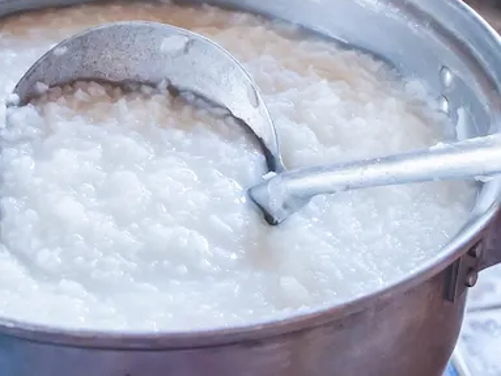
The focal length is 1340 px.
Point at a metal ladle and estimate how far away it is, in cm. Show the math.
Location: (151, 68)
Endpoints: (35, 63), (258, 89)
Size in pixels = √((258 - 35)² + (89 - 63)²) = 225 px
True size ≈ 8.8 cm
Distance from the camera = focal length × true size / size in pixels = 1340 × 8.8 / 225 = 52.4 cm
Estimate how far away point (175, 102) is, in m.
0.529
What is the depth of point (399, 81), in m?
0.551
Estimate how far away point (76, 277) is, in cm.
44.8
